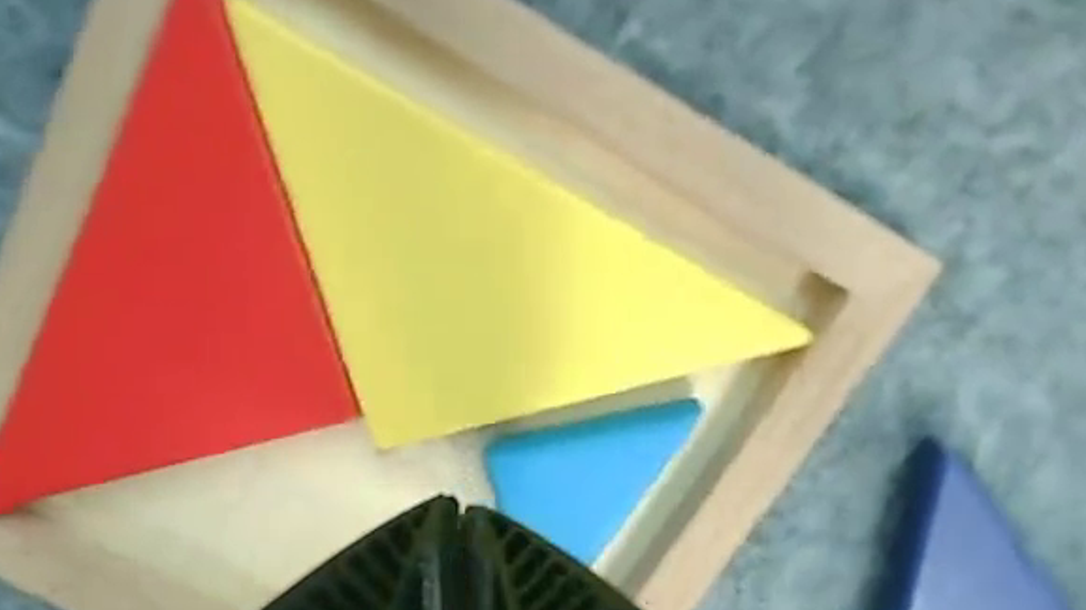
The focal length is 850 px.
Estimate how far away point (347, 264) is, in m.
0.124
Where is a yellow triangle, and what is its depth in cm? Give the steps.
Location: (488, 298)
Endpoints: (369, 420), (520, 162)
Size in pixels = sqrt((520 - 369)^2 + (420 - 162)^2) = 299 px
True size ≈ 4.5 cm
Distance from the camera = focal length * true size / size in pixels = 850 * 4.5 / 299 = 12.8 cm
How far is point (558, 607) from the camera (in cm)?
10.3
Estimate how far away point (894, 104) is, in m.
0.124
